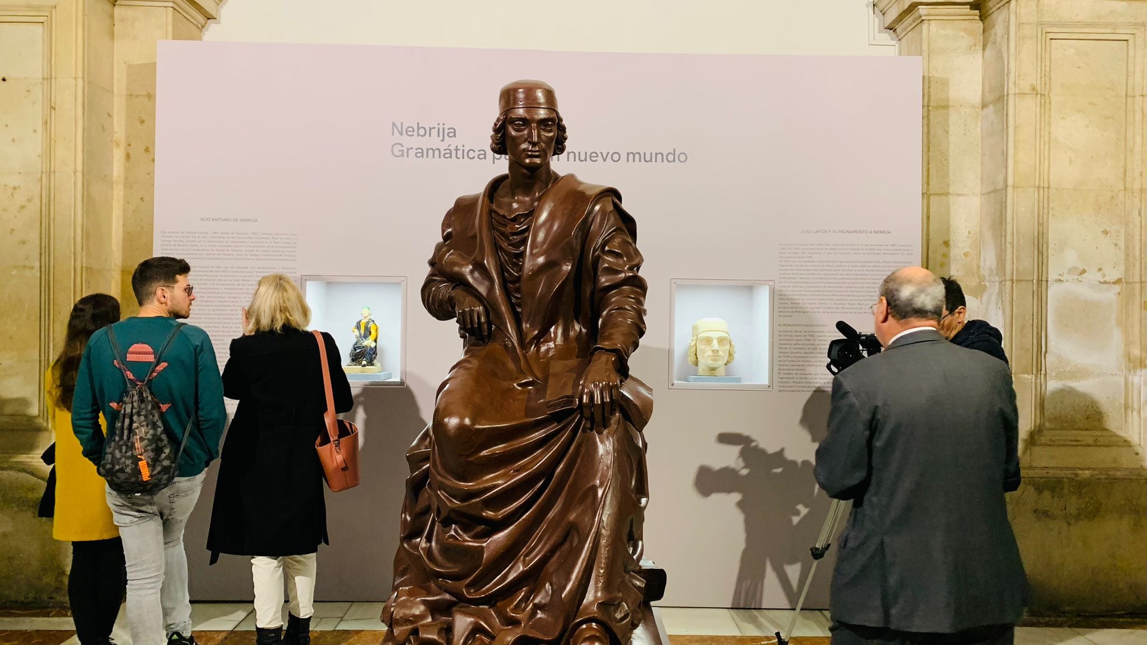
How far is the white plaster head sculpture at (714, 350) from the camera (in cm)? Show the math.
Edge pixels: (711, 317), (711, 376)
Actual size ≈ 34.6 cm
Size in the image = 376 − 317 = 59 px
Focal length ≈ 890 px
Depth = focal length × actual size / size in the image = 890 × 34.6 / 59 = 521.9 cm
